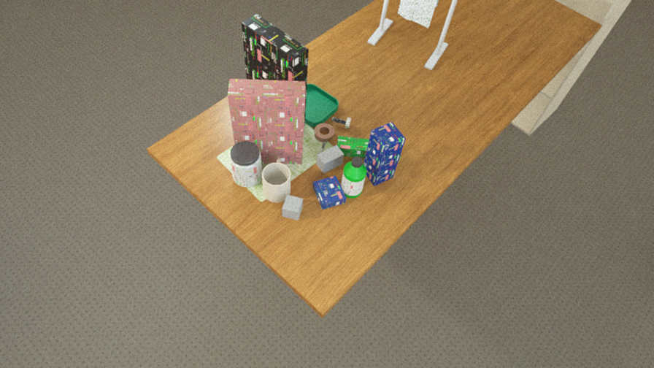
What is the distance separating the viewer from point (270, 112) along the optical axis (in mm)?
1268

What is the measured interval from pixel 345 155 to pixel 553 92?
1.549 m

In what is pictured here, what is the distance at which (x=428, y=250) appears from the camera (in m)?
2.258

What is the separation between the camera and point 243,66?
284.9cm

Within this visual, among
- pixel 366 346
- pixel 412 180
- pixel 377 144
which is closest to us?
pixel 377 144

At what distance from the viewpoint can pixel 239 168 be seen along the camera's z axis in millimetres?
1327

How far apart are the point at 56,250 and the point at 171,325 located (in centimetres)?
64.6

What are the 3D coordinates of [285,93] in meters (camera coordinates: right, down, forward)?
(-0.108, -0.234, 1.231)

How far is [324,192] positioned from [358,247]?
19.0 cm

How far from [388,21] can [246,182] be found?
923 millimetres

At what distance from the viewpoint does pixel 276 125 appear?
1.313 m

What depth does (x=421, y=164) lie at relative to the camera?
1.502m

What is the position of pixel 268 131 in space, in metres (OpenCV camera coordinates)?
(-0.164, -0.146, 1.335)

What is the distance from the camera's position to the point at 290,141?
1373mm

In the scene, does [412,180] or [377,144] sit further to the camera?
[412,180]

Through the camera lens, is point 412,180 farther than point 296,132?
Yes

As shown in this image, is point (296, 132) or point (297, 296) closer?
point (296, 132)

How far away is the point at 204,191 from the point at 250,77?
1.255 feet

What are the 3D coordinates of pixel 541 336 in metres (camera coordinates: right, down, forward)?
(0.926, 0.661, 2.067)

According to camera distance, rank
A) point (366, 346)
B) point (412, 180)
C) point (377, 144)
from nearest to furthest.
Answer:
point (377, 144) < point (412, 180) < point (366, 346)

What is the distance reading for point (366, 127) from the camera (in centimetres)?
157.0

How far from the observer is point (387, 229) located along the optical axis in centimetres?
136.4

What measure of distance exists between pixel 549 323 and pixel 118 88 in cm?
250.3
